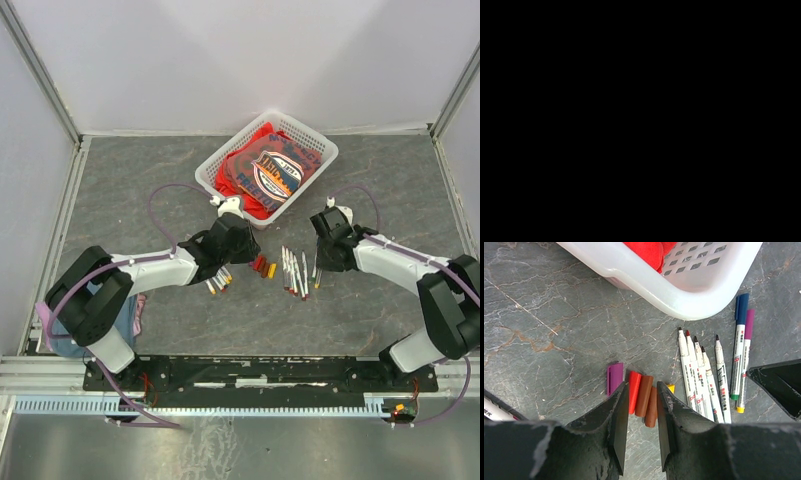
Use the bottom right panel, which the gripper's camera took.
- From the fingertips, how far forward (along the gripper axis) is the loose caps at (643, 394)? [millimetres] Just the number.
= 15
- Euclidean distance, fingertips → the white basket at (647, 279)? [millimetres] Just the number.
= 84
